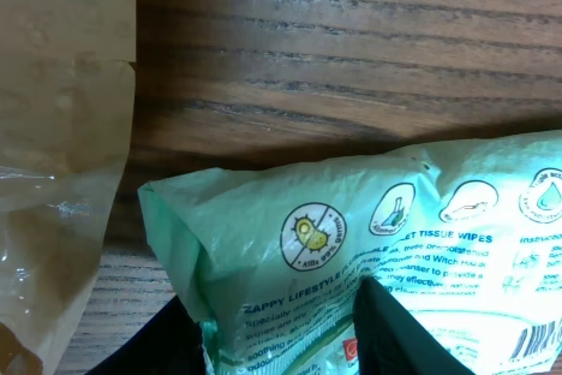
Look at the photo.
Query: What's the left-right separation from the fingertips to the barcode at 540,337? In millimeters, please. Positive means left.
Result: -71
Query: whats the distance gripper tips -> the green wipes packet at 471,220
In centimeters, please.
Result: 4.8
